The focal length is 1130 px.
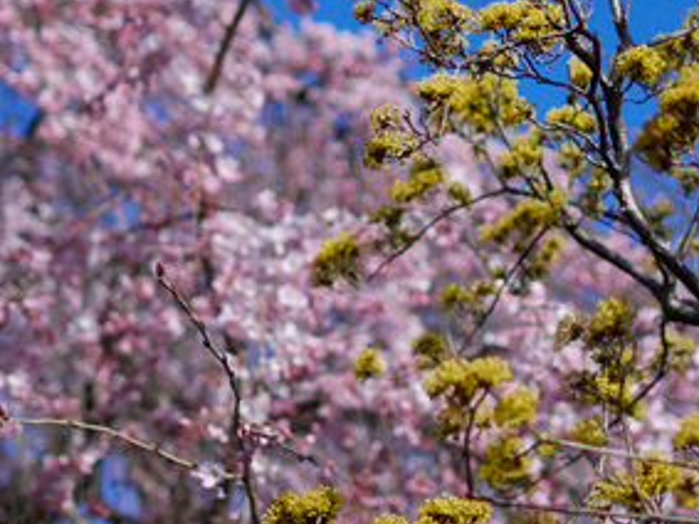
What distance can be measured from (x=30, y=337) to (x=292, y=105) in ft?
8.60

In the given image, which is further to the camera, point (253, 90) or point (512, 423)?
point (253, 90)

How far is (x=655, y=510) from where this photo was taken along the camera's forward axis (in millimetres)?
2221

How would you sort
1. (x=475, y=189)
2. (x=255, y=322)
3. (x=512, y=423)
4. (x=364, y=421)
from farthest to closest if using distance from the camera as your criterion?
(x=475, y=189)
(x=364, y=421)
(x=255, y=322)
(x=512, y=423)

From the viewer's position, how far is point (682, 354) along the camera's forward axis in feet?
9.88

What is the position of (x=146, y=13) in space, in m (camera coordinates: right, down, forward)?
(-1.24, -1.53, 6.93)

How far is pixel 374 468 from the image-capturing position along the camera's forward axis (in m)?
6.58

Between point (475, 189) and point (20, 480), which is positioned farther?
point (475, 189)

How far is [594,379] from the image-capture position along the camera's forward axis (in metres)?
2.51

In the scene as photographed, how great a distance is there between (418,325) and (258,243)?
1312 mm

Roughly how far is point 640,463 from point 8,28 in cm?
541

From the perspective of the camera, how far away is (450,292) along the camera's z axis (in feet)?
8.82

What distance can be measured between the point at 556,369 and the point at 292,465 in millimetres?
1701

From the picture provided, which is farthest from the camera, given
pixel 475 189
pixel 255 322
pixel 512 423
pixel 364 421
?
pixel 475 189

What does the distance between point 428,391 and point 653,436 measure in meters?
4.31

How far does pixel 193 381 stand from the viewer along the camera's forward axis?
6.50 m

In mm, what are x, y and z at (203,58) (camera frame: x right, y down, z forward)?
(-914, -1290, 7113)

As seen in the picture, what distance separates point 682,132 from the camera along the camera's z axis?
212 cm

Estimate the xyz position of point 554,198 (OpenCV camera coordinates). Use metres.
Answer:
(0.45, -0.14, 2.44)

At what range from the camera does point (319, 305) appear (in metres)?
6.20

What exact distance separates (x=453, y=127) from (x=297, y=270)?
3.36 metres

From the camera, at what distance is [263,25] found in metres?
7.88
